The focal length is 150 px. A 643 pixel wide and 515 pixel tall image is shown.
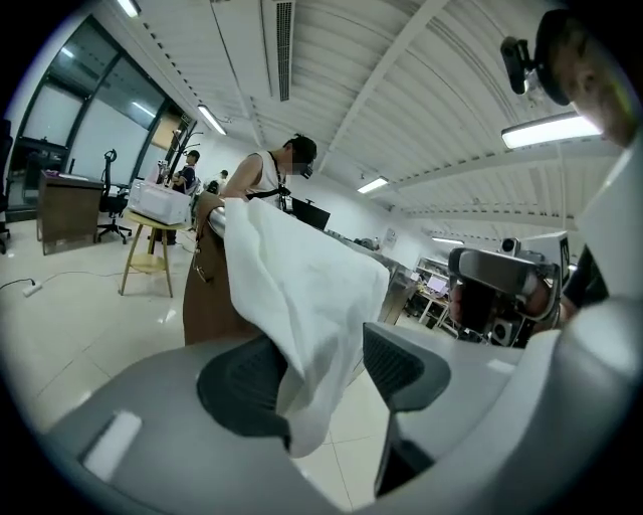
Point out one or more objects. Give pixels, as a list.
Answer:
- cloth (302, 293)

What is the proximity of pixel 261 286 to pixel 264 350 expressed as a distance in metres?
0.03

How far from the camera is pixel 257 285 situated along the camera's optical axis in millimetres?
81

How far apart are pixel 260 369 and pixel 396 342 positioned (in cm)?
6.5

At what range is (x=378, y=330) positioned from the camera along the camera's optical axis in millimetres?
74

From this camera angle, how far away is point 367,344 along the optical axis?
8.1cm

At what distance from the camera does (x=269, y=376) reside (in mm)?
65

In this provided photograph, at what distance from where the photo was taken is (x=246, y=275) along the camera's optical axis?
0.08 m

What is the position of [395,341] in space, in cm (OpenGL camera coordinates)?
(3.3, -4.2, -6.0)

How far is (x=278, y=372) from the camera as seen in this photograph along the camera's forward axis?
7.4 cm

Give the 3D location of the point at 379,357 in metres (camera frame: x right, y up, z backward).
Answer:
(0.030, -0.057, -0.069)

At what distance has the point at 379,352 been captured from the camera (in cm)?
6.9

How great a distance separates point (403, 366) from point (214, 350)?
0.08 m

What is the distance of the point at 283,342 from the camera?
0.243ft
